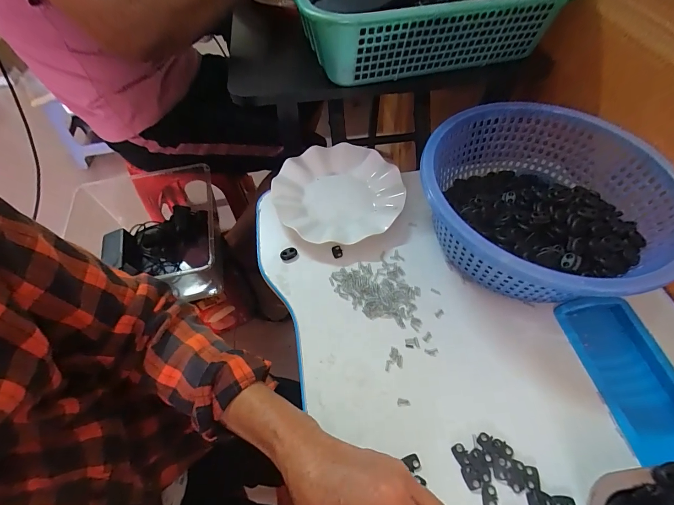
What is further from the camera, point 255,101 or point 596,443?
point 255,101

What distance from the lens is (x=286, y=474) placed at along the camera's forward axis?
0.240 meters

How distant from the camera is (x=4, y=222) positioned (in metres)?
0.216

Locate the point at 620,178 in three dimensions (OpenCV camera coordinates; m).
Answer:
(0.362, -0.095, 0.423)

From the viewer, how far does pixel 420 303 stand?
0.389m

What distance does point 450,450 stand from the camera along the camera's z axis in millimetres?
303

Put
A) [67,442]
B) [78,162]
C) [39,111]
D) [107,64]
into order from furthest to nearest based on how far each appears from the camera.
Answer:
[78,162] > [39,111] > [107,64] > [67,442]

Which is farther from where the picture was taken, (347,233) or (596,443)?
(347,233)

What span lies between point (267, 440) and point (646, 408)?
0.383 meters

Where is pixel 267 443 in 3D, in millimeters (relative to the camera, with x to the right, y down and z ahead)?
(-54, 148, 256)

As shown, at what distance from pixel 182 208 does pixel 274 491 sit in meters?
0.652

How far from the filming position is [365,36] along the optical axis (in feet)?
1.318

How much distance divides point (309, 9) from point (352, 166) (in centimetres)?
21.2

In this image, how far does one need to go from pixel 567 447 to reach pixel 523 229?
0.740 ft

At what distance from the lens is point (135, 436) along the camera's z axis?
0.338m

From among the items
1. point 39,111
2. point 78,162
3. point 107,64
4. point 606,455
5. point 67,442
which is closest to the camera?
point 67,442

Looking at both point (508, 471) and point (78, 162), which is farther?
point (78, 162)

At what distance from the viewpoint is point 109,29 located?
17.03 inches

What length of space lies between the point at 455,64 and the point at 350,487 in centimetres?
54.4

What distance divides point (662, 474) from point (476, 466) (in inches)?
5.21

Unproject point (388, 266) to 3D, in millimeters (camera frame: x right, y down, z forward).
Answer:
(66, 18, 417)

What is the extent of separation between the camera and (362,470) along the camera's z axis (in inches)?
9.30

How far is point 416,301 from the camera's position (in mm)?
390
